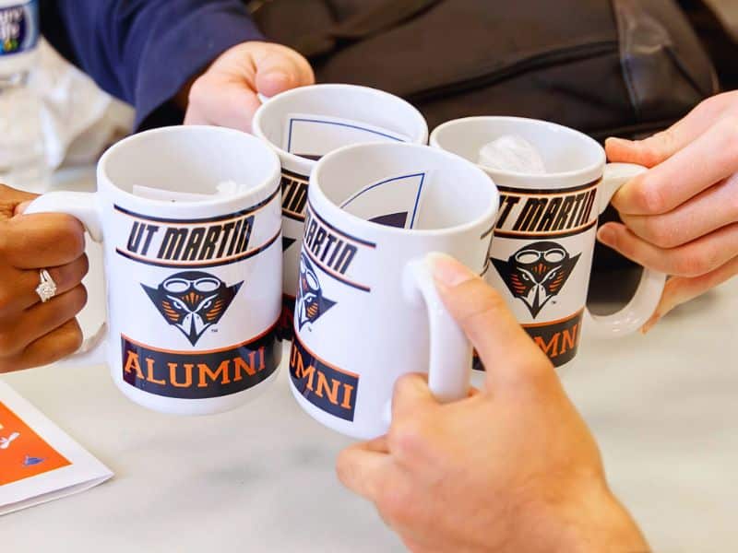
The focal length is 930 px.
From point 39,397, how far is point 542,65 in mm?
492

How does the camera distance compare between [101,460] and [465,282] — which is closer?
[465,282]

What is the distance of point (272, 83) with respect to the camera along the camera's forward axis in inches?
26.9

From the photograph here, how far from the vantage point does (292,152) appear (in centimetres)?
62

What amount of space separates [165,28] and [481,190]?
498mm

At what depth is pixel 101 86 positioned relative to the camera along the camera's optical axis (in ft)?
3.51

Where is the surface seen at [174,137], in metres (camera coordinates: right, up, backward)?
(-0.12, 0.08, -0.56)

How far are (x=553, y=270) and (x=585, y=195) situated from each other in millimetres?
48

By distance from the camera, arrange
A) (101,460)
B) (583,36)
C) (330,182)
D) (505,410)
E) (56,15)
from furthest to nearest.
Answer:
1. (56,15)
2. (583,36)
3. (101,460)
4. (330,182)
5. (505,410)

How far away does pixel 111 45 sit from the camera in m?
1.00

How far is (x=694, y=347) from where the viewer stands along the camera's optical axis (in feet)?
2.59

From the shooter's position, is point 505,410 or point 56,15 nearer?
point 505,410

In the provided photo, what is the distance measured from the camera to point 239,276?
51 centimetres

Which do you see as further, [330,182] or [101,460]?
[101,460]

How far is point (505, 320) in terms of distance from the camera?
442mm

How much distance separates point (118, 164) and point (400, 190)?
0.54 ft

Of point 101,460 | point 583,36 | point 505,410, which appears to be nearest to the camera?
point 505,410

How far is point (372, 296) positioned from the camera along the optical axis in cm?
47

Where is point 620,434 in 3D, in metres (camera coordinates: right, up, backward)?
(0.18, -0.12, -0.68)

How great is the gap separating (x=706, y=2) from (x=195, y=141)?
0.61 m

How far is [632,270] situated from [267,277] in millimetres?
415

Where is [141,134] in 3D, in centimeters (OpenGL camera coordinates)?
(-14, 9, -56)

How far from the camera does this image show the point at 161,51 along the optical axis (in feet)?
2.89
